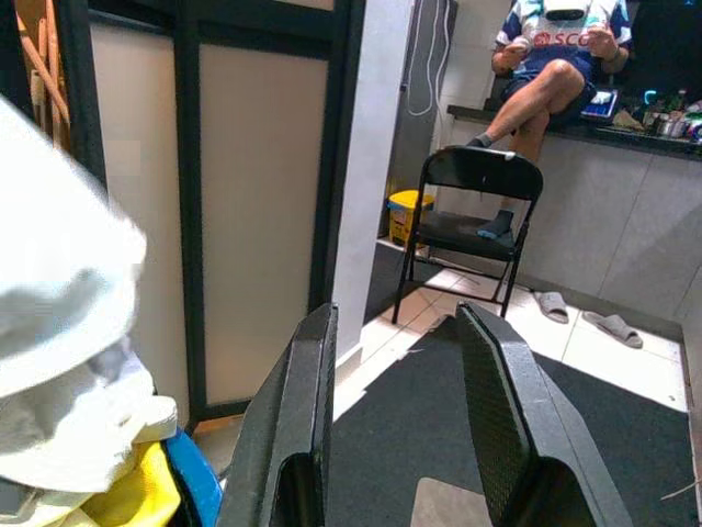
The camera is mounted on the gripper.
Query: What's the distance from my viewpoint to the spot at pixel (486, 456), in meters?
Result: It's roughly 0.08 meters from the lens.
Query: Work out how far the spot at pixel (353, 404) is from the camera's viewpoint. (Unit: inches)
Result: Its depth is about 49 inches.
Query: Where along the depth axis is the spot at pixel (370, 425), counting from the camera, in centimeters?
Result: 118 centimeters or so.
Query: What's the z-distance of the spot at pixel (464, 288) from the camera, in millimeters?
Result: That's 1897 millimeters.
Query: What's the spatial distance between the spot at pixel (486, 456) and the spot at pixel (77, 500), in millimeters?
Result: 188 millimeters
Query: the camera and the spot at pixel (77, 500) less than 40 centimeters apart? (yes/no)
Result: yes
